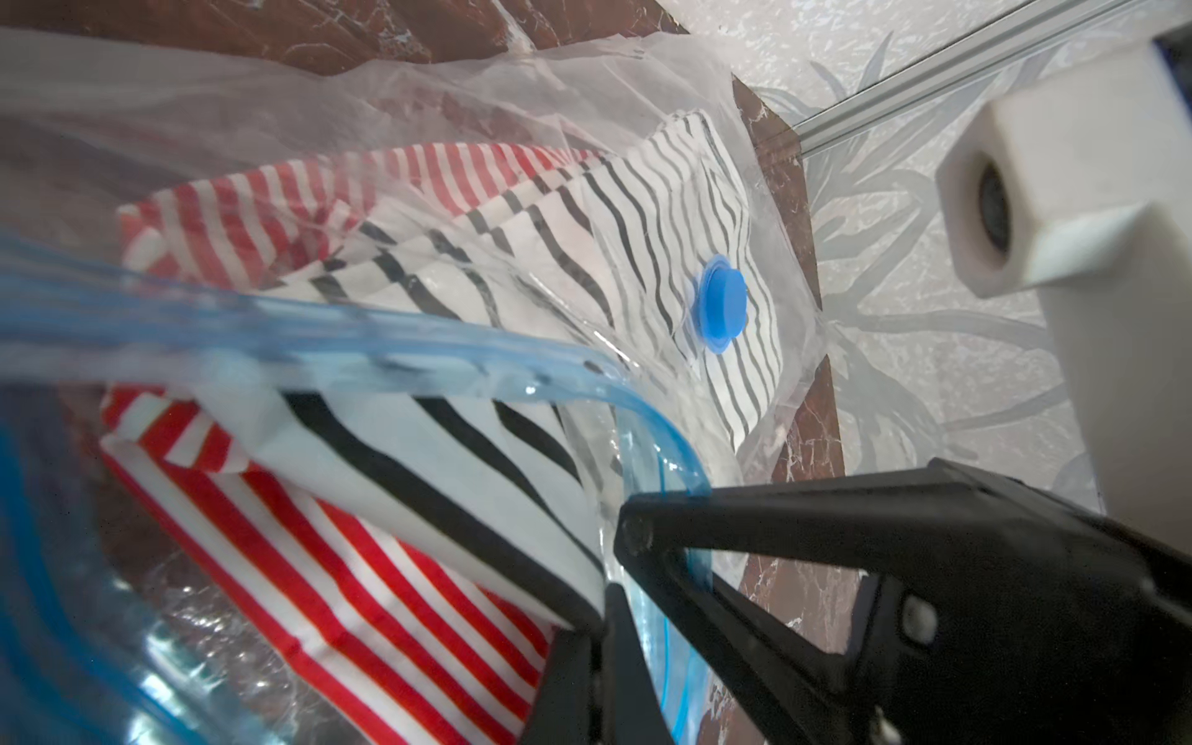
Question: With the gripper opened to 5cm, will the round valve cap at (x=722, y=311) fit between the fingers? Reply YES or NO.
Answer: YES.

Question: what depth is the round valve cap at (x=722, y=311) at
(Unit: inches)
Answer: 10.4in.

